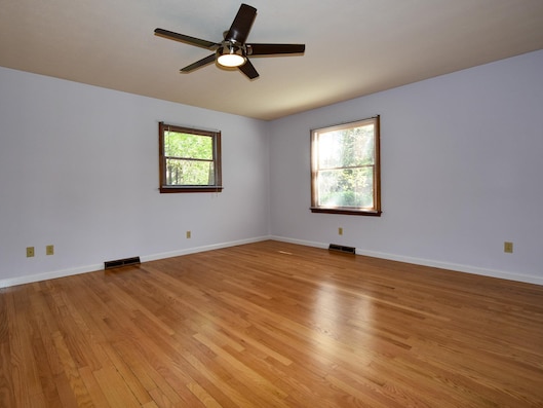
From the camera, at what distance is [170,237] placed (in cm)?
451

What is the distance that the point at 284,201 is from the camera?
19.0 feet

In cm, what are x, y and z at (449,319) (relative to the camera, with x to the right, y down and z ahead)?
(141, 92, 233)

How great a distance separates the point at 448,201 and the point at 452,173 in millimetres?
370

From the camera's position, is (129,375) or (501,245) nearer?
(129,375)

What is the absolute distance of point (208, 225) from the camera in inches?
198

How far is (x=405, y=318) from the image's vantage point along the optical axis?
2.34 metres

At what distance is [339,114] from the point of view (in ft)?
15.9

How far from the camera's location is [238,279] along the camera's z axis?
3.37m

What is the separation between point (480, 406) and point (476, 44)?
3192 mm

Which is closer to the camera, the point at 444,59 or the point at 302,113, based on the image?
the point at 444,59

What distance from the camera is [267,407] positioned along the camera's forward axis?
1.35 m

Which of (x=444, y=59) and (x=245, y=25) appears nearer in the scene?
(x=245, y=25)

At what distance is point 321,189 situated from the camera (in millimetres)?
5191

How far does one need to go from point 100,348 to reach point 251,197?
13.7 feet

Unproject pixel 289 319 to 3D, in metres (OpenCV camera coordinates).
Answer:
(0.14, 0.94, 2.31)

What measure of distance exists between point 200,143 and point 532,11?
166 inches

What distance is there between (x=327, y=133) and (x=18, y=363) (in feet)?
15.8

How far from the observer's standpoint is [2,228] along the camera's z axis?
3.03m

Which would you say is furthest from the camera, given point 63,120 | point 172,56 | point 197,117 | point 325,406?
point 197,117

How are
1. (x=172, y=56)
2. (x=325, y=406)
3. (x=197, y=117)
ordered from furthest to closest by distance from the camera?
(x=197, y=117), (x=172, y=56), (x=325, y=406)

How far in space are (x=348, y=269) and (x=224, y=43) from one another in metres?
2.97

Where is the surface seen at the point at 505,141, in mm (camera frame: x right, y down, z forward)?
(2646, -712, 3354)
